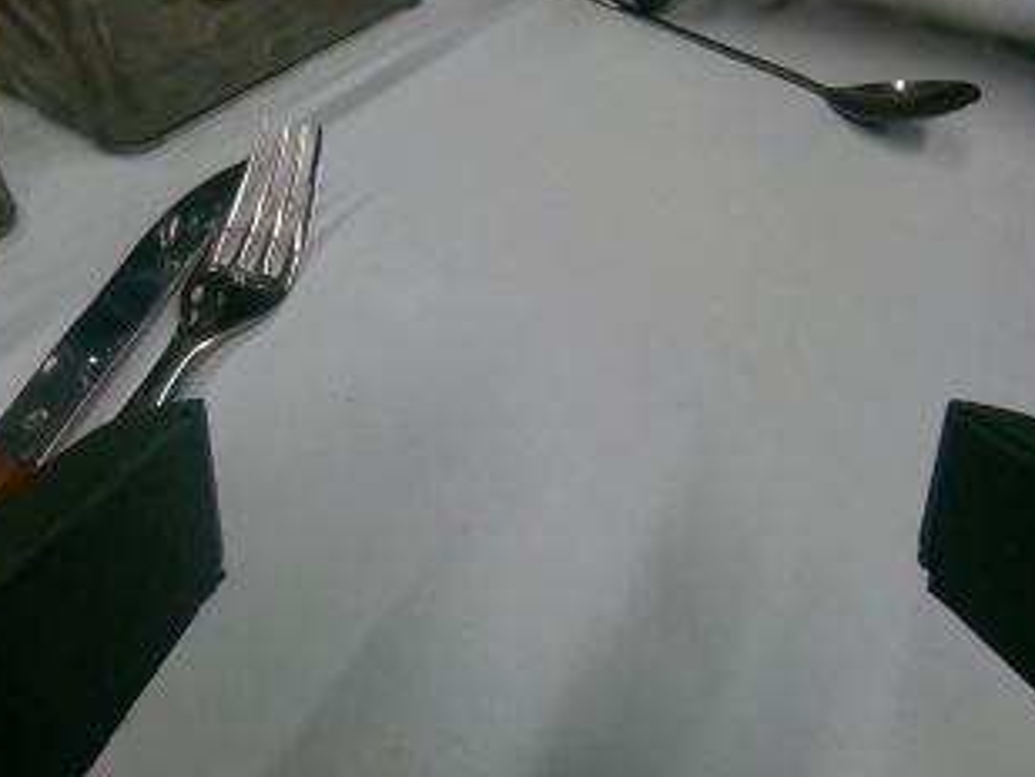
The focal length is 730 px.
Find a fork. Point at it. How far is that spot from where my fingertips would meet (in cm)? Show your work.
Where the fingertips would meet: pixel (564, 422), depth ≈ 11.4 cm
Fork: pixel (242, 279), depth ≈ 17.8 cm
Forward = object depth − fingertip depth = 17.8 − 11.4 = 6.4 cm
Right of the fingertips ≈ -7.3 cm
Down from the fingertips ≈ -3.1 cm
Distance = √(forward² + right² + down²) = √(6.4² + (-7.3)² + (-3.1)²) = 10.2 cm
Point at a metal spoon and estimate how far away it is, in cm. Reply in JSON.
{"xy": [902, 98], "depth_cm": 26.1}
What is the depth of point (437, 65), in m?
0.26
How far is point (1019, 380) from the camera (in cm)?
19.7
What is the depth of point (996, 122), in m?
0.29
